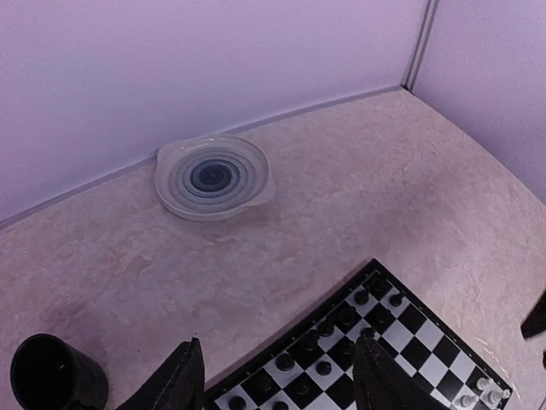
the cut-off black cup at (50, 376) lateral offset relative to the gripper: 10.1in to the left.
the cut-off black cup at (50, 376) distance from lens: 9.4in.
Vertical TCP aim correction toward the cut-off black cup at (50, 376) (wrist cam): Down.
